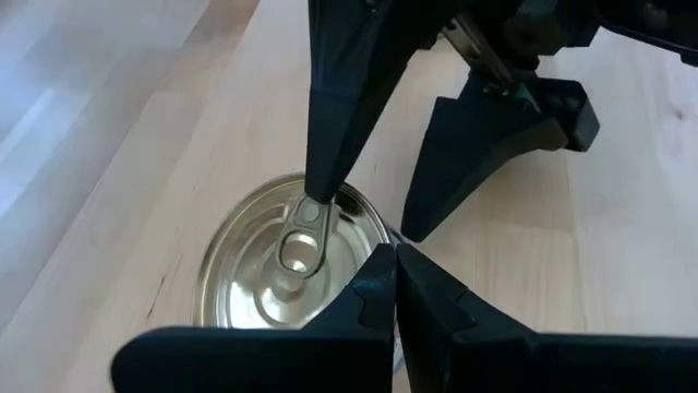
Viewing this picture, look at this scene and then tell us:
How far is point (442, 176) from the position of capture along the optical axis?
0.158 metres

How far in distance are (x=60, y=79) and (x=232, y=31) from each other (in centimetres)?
13.9

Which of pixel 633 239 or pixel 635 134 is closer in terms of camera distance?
pixel 633 239

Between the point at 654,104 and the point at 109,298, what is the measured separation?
329 mm

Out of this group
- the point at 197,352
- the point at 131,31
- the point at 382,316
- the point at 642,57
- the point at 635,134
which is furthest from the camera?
the point at 131,31

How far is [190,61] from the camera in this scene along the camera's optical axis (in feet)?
0.888

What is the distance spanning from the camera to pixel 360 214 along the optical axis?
123 millimetres

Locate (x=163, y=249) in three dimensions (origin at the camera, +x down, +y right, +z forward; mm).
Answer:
(27, -103, 193)

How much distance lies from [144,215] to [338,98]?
157mm

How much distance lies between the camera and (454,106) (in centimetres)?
17.0

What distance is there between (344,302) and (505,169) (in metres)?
0.162

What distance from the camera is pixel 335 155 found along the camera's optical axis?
0.366 feet

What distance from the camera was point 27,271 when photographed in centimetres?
19.3

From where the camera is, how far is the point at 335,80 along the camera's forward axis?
10.8 centimetres

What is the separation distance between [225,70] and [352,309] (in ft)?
0.814

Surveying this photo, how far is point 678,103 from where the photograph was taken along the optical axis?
210mm

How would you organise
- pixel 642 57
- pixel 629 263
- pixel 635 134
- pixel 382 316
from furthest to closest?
1. pixel 642 57
2. pixel 635 134
3. pixel 629 263
4. pixel 382 316

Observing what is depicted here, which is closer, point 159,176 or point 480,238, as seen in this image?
point 480,238

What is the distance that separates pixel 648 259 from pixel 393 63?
0.160 meters

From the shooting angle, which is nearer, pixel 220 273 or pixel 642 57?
pixel 220 273

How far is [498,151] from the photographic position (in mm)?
150

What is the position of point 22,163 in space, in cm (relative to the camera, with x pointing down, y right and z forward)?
(-2.5, -22.0, 23.3)

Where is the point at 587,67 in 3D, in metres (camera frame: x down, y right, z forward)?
(-0.088, 0.156, 0.231)
